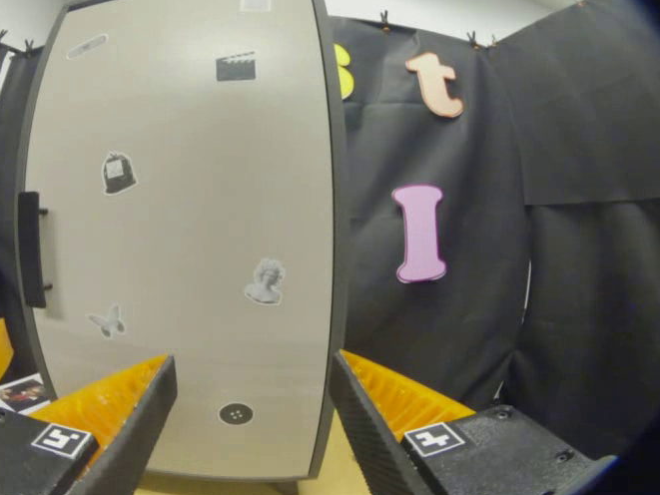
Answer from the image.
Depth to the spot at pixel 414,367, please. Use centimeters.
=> 94.5 centimeters
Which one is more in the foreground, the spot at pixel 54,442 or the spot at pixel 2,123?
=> the spot at pixel 54,442
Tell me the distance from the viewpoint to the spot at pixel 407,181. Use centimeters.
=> 89.3 centimeters
